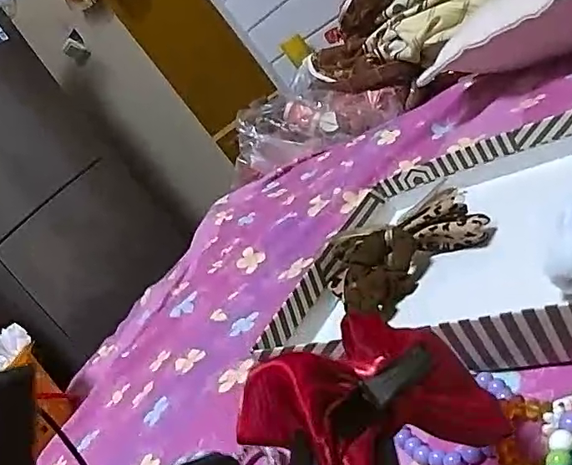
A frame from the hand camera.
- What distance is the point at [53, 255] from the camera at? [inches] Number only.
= 55.1
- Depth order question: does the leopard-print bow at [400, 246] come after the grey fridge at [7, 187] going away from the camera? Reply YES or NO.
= NO.
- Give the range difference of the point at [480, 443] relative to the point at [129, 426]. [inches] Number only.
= -14.0
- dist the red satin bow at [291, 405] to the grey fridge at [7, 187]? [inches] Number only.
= 59.1
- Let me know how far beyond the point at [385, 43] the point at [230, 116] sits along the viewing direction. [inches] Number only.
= 25.1
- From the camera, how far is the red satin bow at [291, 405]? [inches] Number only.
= 4.6
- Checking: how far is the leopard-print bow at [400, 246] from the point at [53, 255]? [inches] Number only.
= 50.9
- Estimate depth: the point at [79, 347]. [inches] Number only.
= 53.9
